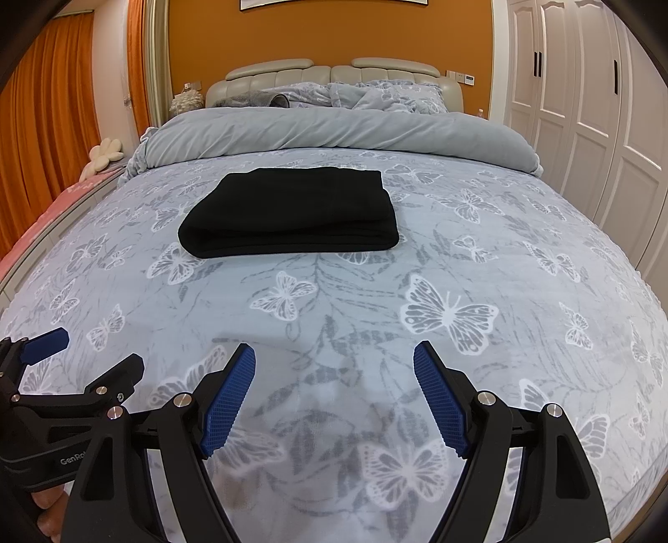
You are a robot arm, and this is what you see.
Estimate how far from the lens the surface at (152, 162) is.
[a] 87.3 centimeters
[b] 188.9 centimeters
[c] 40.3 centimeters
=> a
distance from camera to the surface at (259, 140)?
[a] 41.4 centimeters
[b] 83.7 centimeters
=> b
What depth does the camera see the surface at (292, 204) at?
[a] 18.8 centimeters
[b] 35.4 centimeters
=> b
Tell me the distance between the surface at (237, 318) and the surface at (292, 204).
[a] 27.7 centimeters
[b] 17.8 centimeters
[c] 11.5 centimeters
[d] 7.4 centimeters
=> b
